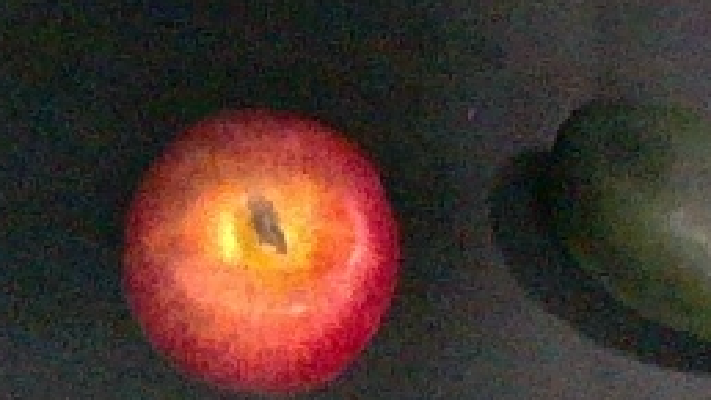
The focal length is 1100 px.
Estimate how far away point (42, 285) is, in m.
0.305
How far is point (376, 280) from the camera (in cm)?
26.3
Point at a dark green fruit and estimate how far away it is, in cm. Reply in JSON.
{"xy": [673, 211], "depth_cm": 28.2}
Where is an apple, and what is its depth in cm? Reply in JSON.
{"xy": [263, 233], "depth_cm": 25.7}
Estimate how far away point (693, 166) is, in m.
0.288
